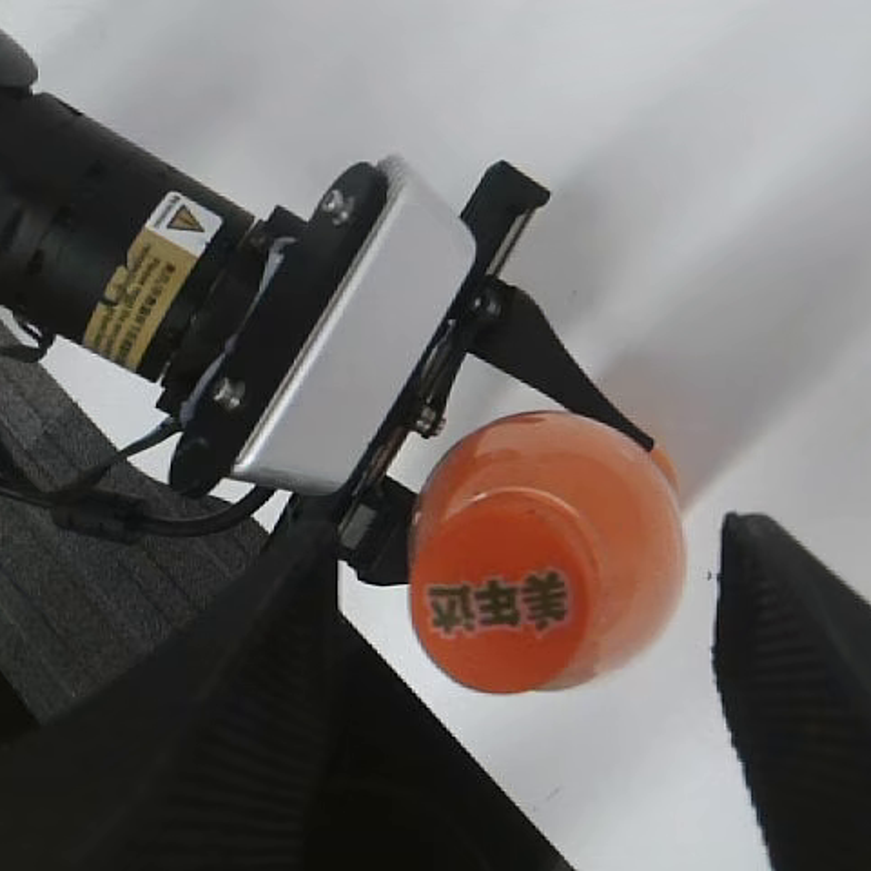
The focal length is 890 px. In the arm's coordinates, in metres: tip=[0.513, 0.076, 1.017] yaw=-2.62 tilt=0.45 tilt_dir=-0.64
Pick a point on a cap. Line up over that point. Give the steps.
Cap: at (499, 608)
Going straight down, the gripper lands at: (546, 568)
Offset right in the picture ≈ -0.007 m
Offset up in the picture ≈ -0.006 m
Picture right, in the arm's axes = (cos(yaw), sin(yaw)) = (cos(-2.62), sin(-2.62)) = (-0.867, -0.498)
Picture up, in the arm's axes = (-sin(yaw), cos(yaw)) = (0.498, -0.867)
Move = offset right × picture right + offset up × picture up = -0.007 × (-0.867, -0.498) + (-0.006) × (0.498, -0.867) = (0.003, 0.009) m
Target = tip + move = (0.513, 0.076) + (0.003, 0.009) = (0.516, 0.085) m
Distance to move = √(0.003² + 0.009²) = 0.009 m
Lined up before the move (within 0.02 m)? 0.009 < 0.02, so yes
